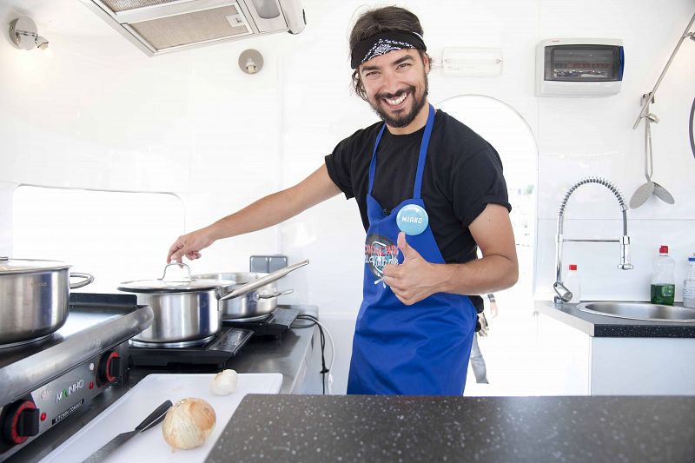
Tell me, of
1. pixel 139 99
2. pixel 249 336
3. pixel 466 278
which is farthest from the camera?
pixel 139 99

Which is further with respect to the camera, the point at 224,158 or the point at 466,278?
the point at 224,158

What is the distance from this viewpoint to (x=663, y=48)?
220cm

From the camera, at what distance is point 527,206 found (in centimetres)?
257

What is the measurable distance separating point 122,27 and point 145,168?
86cm

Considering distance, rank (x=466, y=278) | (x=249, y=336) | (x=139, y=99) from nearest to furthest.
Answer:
(x=466, y=278) → (x=249, y=336) → (x=139, y=99)

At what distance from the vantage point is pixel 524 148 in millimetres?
2367

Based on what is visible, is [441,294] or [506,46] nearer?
[441,294]

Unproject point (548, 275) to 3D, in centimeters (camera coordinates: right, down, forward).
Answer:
(91, 20, 221)

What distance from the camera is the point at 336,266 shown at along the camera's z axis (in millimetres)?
2186

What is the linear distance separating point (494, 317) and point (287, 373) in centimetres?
140

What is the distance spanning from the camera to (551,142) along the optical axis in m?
2.20

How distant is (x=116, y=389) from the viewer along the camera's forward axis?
1093 mm

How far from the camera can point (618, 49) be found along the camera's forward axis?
2100 mm

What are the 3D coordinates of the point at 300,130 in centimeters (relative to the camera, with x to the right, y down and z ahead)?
(-21, -45, 219)

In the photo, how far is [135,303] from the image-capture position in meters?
1.13

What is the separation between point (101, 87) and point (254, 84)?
616 millimetres

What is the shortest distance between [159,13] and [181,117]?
944 millimetres

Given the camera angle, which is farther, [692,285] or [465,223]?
[692,285]

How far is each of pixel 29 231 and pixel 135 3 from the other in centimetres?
104

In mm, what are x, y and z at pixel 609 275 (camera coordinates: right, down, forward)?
(1186, 201, 2221)

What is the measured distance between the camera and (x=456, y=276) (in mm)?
1093

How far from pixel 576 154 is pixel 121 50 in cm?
201
